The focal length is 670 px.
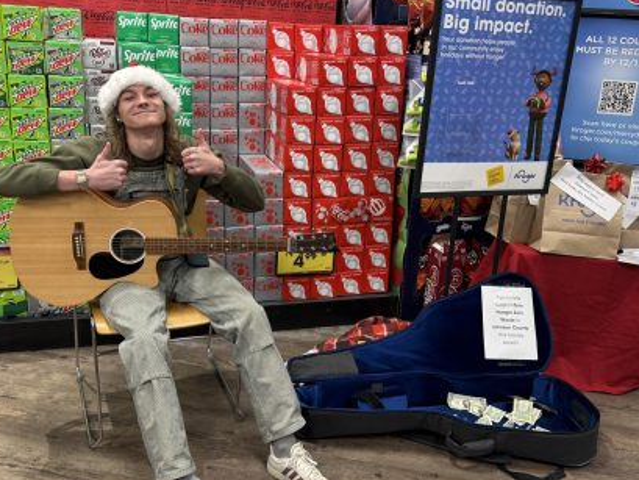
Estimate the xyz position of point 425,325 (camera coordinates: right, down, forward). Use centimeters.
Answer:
(43, 35, 274)

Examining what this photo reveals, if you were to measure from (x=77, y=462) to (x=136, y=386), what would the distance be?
518 mm

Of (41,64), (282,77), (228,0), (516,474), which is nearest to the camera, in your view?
(516,474)

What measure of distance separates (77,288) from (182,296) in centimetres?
37

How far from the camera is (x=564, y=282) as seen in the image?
3016 mm

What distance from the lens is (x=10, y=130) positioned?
2.86 metres

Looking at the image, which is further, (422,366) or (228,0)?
(228,0)

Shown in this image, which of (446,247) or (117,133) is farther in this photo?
(446,247)

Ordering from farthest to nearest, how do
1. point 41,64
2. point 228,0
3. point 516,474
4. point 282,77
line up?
point 228,0
point 282,77
point 41,64
point 516,474

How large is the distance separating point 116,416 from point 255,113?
1.60 m

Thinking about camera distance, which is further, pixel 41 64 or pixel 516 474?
pixel 41 64

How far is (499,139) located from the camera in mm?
2588

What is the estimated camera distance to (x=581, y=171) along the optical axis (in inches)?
122

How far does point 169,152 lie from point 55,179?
42 cm

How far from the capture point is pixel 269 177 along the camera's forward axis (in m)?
3.26

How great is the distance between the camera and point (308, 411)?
250 centimetres

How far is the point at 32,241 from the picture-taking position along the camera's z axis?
2284 mm

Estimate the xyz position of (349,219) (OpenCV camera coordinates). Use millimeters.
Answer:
(154, -106, 3496)

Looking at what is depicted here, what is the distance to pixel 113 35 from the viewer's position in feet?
13.4

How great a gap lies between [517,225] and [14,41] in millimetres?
2332

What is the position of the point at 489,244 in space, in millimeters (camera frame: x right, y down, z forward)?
(888, 25, 3518)

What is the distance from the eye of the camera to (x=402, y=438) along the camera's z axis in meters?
2.60

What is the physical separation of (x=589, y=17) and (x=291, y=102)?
1.41 metres
